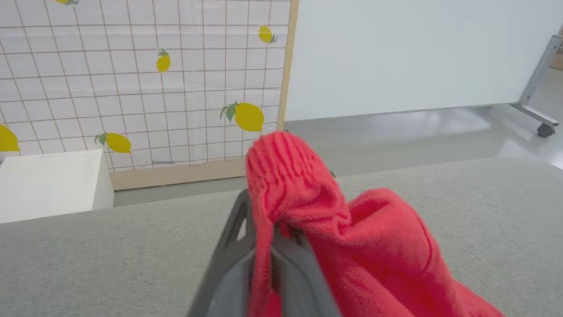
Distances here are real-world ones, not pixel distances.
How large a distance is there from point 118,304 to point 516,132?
157.3 cm

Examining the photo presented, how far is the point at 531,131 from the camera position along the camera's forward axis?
54.91 inches

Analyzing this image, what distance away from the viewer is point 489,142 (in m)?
1.30

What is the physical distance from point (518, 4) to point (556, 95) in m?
0.84

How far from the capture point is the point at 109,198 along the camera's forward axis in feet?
2.50

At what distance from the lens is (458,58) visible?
1219 mm

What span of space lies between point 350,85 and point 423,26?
0.926 feet

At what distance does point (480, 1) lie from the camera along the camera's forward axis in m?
1.11

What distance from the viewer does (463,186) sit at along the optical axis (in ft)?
1.46

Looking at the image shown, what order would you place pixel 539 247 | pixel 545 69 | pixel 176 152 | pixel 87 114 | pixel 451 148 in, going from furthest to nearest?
pixel 545 69 > pixel 451 148 > pixel 176 152 > pixel 87 114 > pixel 539 247

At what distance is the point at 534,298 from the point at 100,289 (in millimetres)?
381

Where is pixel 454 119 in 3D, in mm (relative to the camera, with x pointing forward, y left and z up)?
(1429, -717, 164)

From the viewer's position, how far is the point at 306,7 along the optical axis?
909 millimetres

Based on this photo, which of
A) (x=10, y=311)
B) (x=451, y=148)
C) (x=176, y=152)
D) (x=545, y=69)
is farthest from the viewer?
(x=545, y=69)

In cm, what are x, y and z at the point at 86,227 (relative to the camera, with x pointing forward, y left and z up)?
(30.5, 19.7, -6.9)

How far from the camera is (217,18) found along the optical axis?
2.279ft

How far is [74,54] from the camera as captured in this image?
631 millimetres

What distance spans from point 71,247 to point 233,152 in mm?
635

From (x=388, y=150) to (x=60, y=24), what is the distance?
102.7 centimetres

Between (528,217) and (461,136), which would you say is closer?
(528,217)

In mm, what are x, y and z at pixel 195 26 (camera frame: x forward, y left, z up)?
(688, 183, 281)

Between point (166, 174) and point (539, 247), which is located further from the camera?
point (166, 174)

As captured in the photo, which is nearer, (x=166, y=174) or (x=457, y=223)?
(x=457, y=223)
